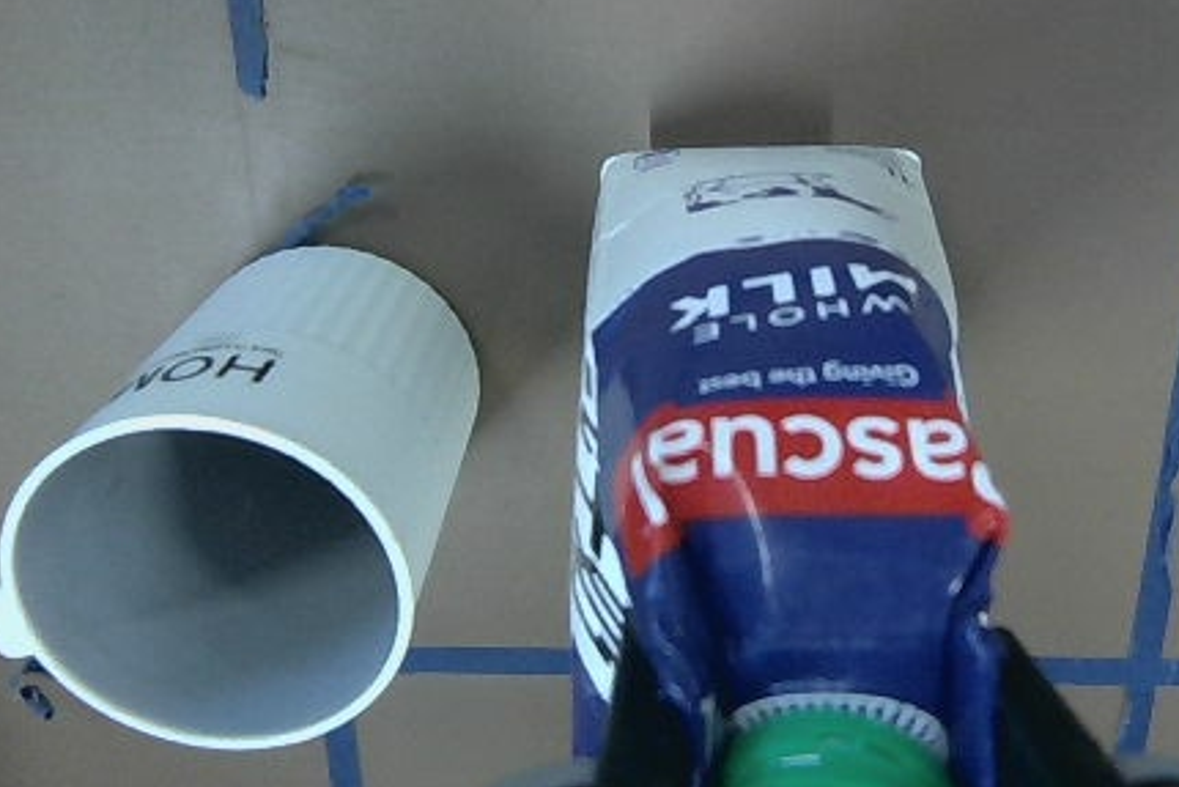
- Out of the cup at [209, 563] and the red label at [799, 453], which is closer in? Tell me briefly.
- The red label, I think.
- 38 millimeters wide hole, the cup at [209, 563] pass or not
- No.
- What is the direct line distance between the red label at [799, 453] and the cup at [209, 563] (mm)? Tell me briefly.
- Approximately 223 millimeters.
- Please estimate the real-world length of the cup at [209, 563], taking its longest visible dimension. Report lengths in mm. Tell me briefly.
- Probably 122 millimeters.
